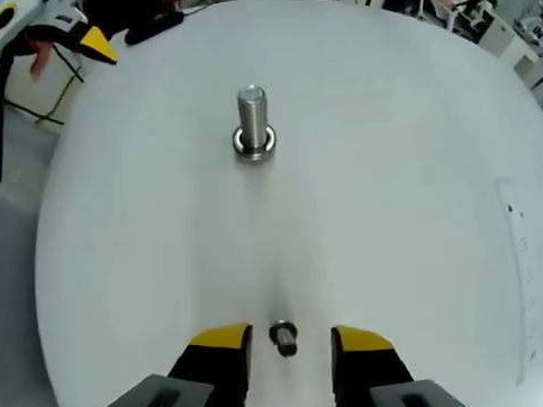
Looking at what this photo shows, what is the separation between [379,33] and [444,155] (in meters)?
0.259

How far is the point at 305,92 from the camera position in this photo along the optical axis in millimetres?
235

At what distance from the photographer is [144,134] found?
0.217 m

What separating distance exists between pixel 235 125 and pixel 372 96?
15.8cm

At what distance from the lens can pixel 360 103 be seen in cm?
23.2

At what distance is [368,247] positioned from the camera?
0.579 feet

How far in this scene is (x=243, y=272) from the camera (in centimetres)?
17.0

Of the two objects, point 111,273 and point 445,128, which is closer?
point 111,273

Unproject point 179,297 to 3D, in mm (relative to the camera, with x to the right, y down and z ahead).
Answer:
(-71, 70, 162)

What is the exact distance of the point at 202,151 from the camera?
8.17 inches

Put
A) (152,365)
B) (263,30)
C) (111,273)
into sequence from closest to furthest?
1. (152,365)
2. (111,273)
3. (263,30)

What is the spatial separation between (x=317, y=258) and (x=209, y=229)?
8.6 cm

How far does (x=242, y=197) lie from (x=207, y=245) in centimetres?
4.7

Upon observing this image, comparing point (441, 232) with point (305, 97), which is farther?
point (305, 97)

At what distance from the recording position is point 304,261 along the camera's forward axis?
0.568ft

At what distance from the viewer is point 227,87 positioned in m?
0.238

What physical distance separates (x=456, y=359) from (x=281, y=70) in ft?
1.177

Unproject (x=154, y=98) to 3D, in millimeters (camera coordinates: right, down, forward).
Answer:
(-136, -125, 236)

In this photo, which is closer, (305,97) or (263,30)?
(305,97)

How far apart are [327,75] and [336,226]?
0.595 feet

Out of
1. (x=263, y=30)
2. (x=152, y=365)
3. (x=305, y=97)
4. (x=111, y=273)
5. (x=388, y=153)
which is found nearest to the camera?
(x=152, y=365)

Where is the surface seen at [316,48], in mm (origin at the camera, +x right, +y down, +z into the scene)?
(57, -210, 269)

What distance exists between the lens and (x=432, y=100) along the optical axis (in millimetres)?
245
